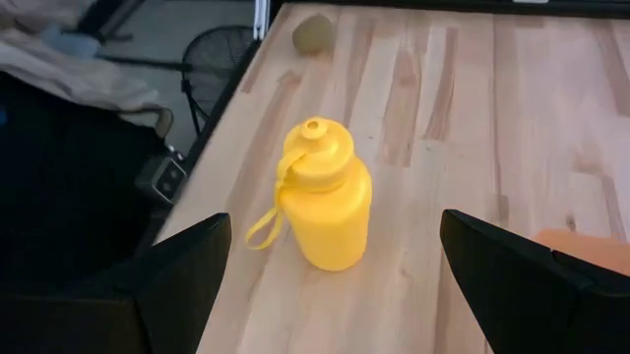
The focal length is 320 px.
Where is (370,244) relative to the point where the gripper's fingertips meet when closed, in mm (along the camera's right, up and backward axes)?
(52, -58, -238)

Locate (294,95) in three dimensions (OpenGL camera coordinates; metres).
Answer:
(-0.028, 0.116, -0.478)

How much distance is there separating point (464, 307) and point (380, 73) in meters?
0.334

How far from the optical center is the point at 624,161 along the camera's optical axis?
14.29 inches

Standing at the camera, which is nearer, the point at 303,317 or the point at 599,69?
the point at 303,317

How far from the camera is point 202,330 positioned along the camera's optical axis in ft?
0.284

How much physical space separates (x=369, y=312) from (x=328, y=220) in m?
0.141

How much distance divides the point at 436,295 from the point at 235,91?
0.391m

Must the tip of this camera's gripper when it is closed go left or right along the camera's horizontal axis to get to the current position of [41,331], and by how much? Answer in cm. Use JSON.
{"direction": "left", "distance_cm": 4.5}

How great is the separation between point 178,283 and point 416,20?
58.4 centimetres

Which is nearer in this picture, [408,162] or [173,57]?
[408,162]

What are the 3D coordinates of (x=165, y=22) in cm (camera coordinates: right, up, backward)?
(-99.3, 102.2, -213.9)

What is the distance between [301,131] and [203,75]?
113.9 cm

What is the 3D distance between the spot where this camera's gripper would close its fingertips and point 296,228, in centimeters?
15.0

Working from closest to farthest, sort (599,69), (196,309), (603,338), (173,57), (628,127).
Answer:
(603,338) < (196,309) < (628,127) < (599,69) < (173,57)

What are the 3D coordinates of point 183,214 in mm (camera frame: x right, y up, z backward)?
(-159, -51, -392)

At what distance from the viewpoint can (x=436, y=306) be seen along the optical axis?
1.010 ft

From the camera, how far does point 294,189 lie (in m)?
0.215

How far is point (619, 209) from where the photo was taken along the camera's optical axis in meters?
0.335

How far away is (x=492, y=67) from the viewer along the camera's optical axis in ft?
1.521

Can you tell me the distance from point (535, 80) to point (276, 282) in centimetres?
43.9

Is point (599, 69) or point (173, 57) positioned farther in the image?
point (173, 57)

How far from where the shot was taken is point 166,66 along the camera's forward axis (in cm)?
187.7

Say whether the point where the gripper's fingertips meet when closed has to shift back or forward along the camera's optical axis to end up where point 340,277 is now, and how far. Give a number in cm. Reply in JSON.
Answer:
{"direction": "forward", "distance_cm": 22.3}

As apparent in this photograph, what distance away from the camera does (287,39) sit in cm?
54.9

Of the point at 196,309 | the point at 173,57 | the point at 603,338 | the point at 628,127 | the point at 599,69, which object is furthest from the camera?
the point at 173,57

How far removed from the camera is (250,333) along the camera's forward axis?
12.35 inches
